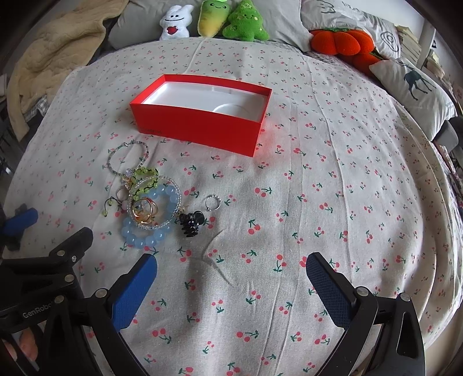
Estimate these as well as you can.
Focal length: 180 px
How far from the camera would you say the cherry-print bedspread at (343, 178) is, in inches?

Around 8.5 inches.

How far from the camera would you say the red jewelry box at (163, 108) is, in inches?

Around 7.3 inches.

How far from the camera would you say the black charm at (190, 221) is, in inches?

Around 6.6 inches.

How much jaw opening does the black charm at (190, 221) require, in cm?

2.3 centimeters wide.

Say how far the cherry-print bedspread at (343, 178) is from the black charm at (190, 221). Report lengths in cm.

Looks like 20.9 centimeters.

